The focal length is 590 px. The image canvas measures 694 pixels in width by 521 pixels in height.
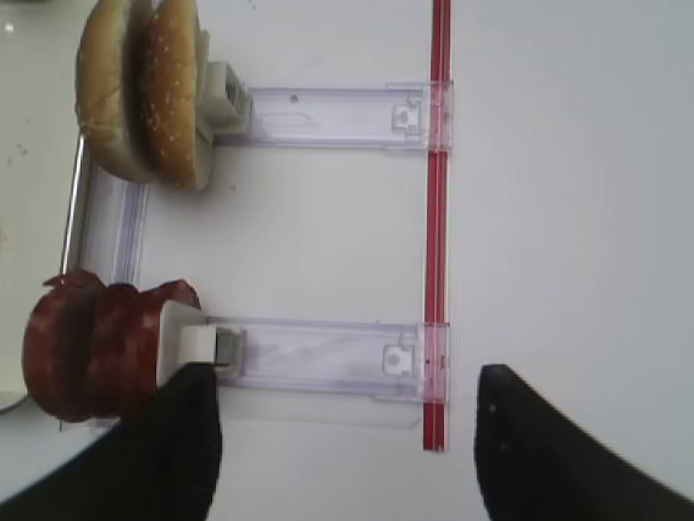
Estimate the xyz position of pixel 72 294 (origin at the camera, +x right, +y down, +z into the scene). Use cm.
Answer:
(-11.9, 1.5, 26.0)

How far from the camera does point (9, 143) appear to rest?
1.089ft

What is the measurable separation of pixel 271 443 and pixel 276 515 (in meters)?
0.032

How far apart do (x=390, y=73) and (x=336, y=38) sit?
0.038 metres

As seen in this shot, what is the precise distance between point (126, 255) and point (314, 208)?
103 mm

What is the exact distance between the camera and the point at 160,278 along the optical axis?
313 millimetres

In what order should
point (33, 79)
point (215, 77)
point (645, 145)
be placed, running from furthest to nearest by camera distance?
point (33, 79), point (645, 145), point (215, 77)

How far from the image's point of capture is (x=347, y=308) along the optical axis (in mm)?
303

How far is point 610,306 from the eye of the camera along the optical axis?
0.293 meters

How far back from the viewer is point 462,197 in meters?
0.309

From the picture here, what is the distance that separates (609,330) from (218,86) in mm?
222

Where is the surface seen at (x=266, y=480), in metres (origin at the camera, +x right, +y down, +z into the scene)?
(-0.039, 0.105, 0.290)

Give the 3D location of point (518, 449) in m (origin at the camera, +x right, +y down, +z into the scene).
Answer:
(0.027, 0.029, 0.094)

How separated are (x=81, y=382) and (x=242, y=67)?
18.5cm

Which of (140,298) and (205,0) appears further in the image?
(205,0)

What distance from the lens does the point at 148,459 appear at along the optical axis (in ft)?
0.276

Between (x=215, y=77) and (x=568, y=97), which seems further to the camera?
(x=568, y=97)

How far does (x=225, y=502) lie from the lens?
0.290 meters

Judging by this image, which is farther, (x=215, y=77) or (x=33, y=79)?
(x=33, y=79)

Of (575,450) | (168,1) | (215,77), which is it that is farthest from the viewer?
(215,77)

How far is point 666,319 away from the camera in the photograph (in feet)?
0.951

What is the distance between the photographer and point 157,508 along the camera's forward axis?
8.8cm

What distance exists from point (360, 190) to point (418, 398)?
110mm
